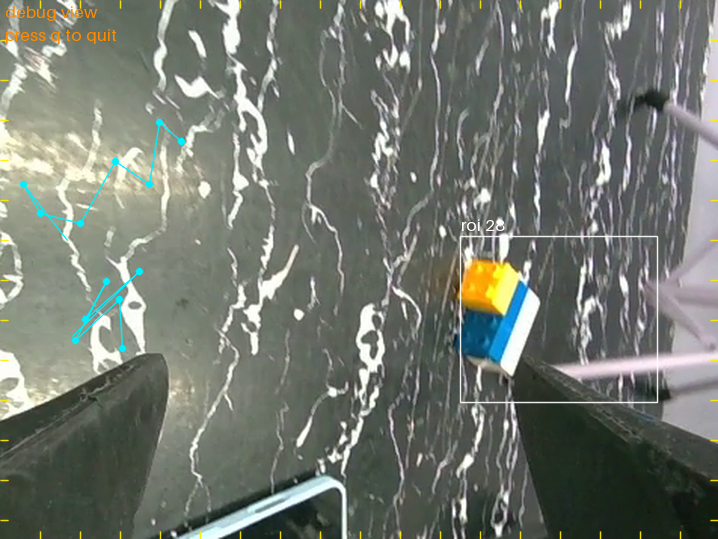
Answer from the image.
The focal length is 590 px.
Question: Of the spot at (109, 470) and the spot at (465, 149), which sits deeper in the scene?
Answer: The spot at (465, 149)

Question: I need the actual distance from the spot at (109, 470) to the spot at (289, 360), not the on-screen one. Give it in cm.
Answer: Approx. 22.4 centimetres

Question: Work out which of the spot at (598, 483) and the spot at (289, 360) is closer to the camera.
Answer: The spot at (598, 483)

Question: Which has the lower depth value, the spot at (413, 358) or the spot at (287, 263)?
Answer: The spot at (287, 263)

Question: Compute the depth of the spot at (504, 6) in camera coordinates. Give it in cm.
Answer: Approx. 45.3 centimetres

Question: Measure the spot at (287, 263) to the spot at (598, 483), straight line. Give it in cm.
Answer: Approx. 24.6 centimetres

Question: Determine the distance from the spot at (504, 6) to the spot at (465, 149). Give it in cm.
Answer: Approx. 11.7 centimetres

